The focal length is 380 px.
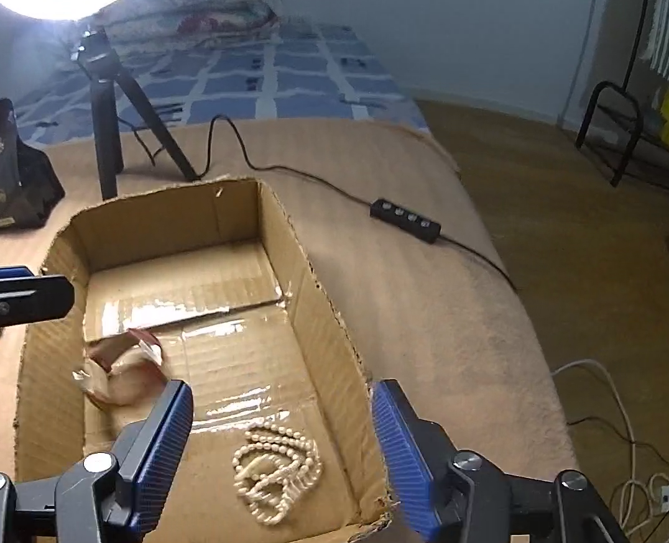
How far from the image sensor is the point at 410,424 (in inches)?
3.60

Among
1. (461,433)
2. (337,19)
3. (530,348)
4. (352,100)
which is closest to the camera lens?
(461,433)

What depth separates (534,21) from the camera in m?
1.271

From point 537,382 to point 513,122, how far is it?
165.6 cm

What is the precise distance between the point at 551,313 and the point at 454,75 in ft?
3.954

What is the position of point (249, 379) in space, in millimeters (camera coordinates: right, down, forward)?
(-53, 69, 231)

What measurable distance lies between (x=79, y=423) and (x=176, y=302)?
0.376 ft

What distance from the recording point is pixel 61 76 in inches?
32.06

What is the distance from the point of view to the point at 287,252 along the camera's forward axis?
0.853ft

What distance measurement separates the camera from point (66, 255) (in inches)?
9.44

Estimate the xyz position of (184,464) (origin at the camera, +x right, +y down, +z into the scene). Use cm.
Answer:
(-8.3, 11.0, 18.6)

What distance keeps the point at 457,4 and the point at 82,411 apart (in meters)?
1.745

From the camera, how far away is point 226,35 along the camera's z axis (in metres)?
0.893

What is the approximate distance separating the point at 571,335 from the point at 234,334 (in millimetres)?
766

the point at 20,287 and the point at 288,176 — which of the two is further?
the point at 288,176

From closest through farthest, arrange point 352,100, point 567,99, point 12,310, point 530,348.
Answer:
point 12,310, point 530,348, point 352,100, point 567,99

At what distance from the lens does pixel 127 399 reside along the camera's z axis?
20.7 centimetres

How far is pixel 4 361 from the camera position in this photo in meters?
0.212

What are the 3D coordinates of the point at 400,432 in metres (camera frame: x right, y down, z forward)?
(0.017, 0.040, 0.089)

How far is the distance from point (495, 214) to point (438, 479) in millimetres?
1061

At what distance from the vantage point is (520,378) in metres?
0.259

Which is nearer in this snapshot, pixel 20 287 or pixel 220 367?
pixel 20 287

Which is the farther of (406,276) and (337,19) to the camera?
(337,19)
